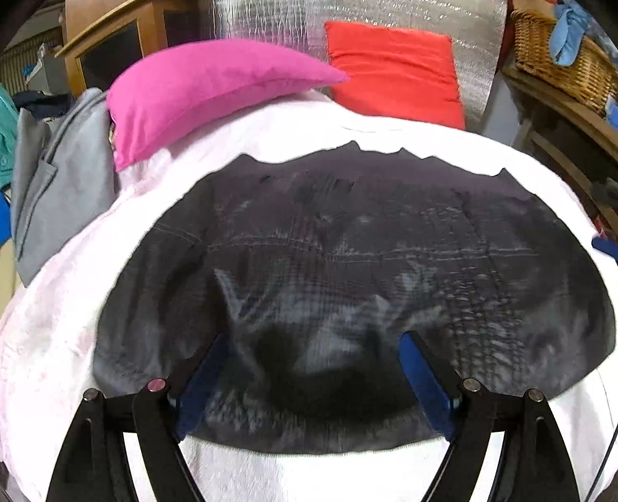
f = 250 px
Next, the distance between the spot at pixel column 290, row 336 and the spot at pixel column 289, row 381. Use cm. 2.5 cm
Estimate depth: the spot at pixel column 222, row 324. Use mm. 137 mm
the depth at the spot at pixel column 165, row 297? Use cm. 14.6 cm
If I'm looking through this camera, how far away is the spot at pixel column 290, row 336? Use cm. 12.9 cm
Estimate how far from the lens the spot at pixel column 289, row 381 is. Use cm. 11.4 cm
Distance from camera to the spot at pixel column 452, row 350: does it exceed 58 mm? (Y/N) Y
